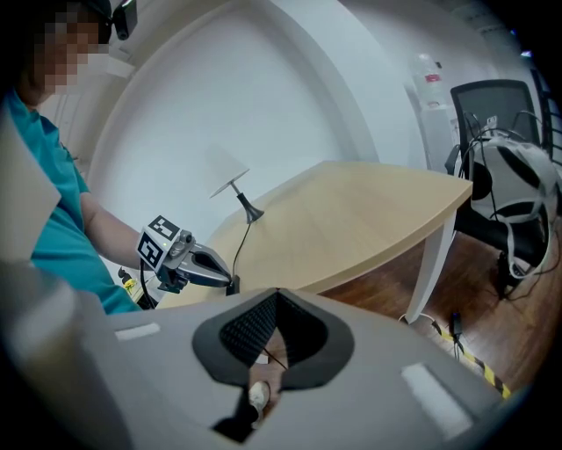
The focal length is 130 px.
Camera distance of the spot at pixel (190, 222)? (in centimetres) I'd say 96.6 cm.
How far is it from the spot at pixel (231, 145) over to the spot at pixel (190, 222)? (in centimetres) Around 68.9 cm, point to point.
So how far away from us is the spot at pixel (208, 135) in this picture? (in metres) Roughly 0.762 m.
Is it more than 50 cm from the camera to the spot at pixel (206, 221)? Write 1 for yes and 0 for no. 1
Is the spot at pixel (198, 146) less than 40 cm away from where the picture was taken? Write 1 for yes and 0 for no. 0
